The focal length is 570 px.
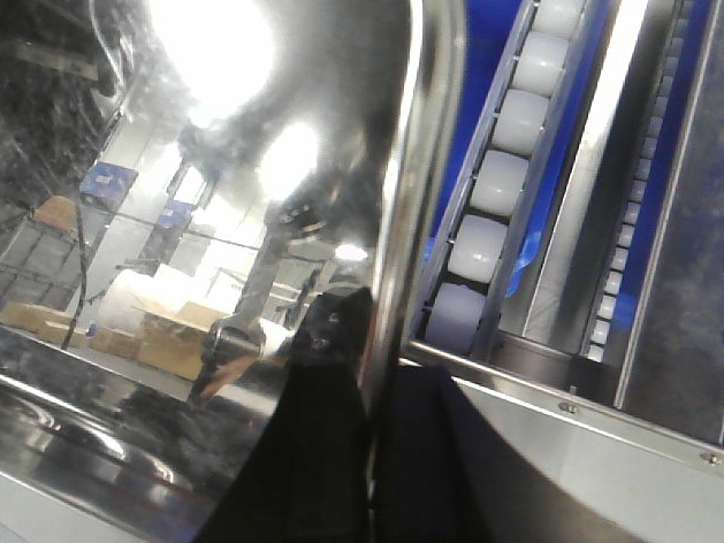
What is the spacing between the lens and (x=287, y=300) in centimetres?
15.3

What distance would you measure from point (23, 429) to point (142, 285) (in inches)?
4.18

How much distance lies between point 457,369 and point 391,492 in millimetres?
169

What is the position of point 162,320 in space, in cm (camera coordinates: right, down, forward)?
(-6.6, 1.6, 19.0)

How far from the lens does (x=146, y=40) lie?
0.145 m

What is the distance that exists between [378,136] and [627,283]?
0.546 ft

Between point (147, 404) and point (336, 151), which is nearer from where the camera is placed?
point (336, 151)

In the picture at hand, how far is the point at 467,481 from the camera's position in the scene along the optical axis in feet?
0.246

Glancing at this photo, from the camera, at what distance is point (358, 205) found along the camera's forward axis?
123 millimetres

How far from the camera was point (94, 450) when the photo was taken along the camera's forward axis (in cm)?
23.8

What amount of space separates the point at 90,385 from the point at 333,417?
154 mm

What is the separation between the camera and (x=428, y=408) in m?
0.097

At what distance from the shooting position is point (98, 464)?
0.240m

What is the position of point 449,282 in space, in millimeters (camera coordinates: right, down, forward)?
(41, 5, 267)

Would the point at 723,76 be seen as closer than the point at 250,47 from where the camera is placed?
No

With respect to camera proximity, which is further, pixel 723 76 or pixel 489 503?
pixel 723 76

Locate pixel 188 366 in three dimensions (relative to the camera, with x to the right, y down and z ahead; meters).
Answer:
(-0.058, 0.032, 0.192)

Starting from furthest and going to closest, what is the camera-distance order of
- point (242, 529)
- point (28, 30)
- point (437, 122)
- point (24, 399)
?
1. point (24, 399)
2. point (28, 30)
3. point (437, 122)
4. point (242, 529)

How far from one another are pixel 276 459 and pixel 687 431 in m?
0.191

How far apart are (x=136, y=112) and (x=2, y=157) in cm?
6.4

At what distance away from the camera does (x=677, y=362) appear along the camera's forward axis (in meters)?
0.229

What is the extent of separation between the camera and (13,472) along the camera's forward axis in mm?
235

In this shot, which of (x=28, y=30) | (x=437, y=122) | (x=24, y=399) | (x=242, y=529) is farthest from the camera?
(x=24, y=399)
